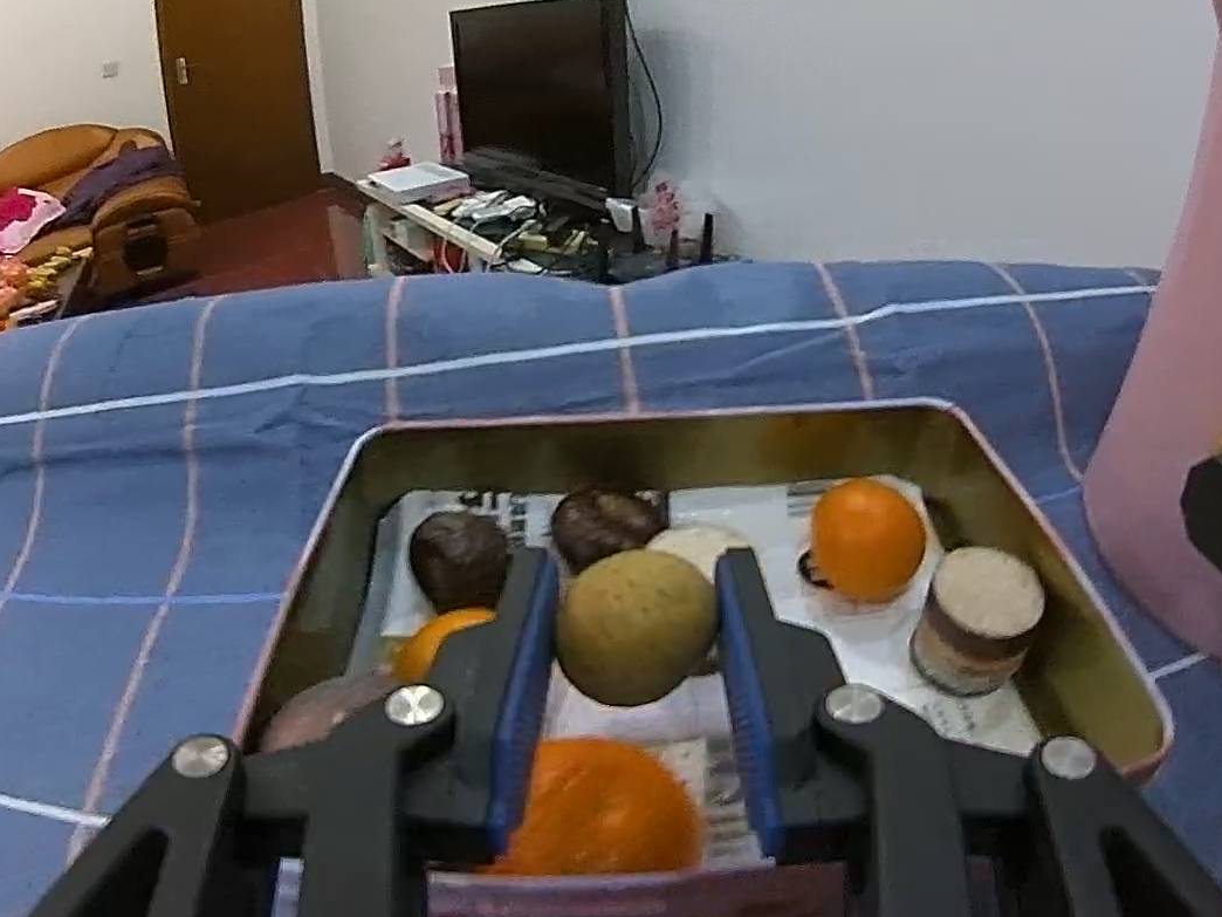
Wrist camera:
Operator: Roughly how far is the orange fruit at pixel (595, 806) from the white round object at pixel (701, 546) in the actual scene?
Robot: 8.4 centimetres
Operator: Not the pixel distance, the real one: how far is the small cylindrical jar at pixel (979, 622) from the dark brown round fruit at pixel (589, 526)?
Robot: 11.1 centimetres
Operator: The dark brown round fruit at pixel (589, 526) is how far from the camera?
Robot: 20.4 centimetres
